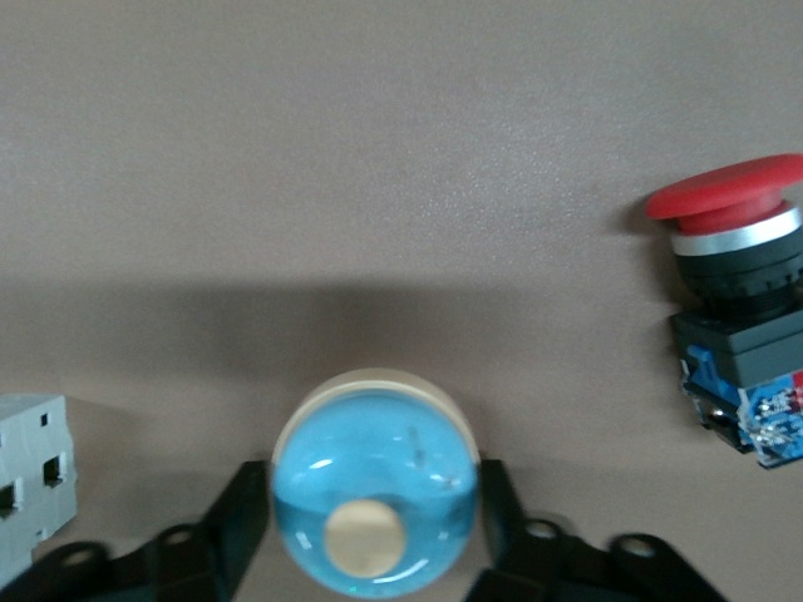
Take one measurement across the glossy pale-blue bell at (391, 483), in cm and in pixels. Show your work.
True size ≈ 5.6 cm
Endpoints: (270, 483), (478, 483)
Apparent size = 478 - 270 = 208 px
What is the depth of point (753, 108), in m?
0.143
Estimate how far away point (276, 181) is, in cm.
14.8
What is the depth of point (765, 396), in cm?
12.5
